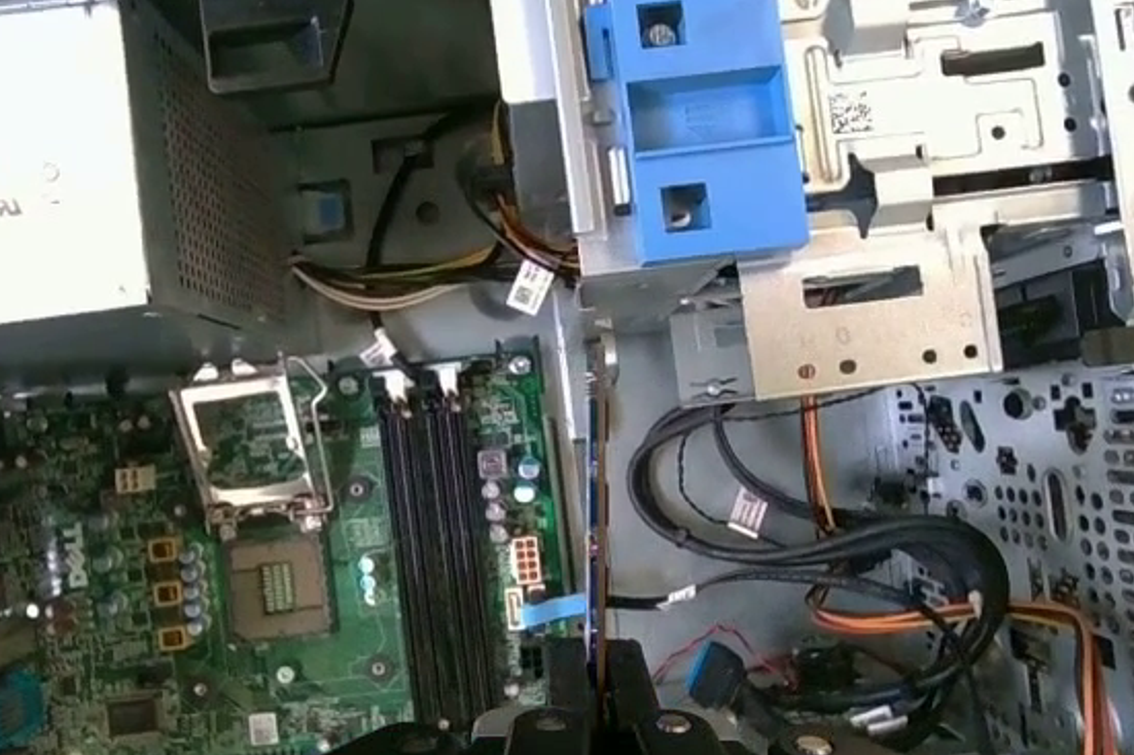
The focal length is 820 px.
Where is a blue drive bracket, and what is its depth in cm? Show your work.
Position in the image: (686, 38)
Edges: (619, 94), (784, 71)
Apparent size = sqrt((784 - 619)^2 + (94 - 71)^2) = 167 px
Real size: about 3.9 cm
Distance from the camera = focal length * real size / apparent size = 820 * 3.9 / 167 = 19.1 cm
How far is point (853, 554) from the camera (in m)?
0.31
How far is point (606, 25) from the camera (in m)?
0.19
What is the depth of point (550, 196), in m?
0.28
